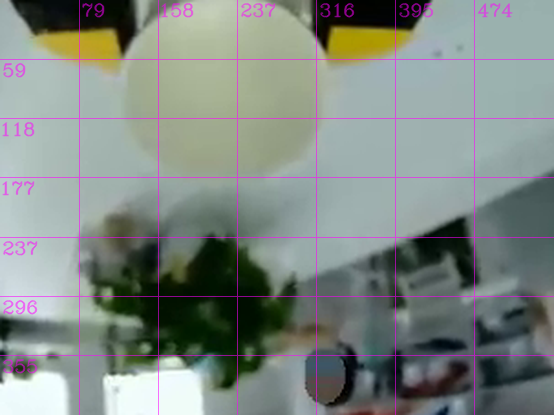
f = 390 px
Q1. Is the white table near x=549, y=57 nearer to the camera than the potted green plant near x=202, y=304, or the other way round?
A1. the white table

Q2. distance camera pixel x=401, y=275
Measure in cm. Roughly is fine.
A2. about 281 cm

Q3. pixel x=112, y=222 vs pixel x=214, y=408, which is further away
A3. pixel x=214, y=408

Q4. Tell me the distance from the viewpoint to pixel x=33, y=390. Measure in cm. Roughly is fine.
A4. about 414 cm

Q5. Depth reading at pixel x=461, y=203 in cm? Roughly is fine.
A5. about 90 cm

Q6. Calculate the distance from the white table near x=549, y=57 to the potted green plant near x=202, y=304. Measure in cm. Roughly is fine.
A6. about 66 cm

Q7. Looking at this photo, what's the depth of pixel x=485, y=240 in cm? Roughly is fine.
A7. about 247 cm

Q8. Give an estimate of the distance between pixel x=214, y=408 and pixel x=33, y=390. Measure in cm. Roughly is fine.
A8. about 294 cm

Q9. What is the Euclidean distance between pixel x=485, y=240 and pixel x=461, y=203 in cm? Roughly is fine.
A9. about 189 cm

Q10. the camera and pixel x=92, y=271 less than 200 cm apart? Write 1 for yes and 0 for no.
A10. 1

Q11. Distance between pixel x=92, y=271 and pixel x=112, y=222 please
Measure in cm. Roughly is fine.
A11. about 12 cm

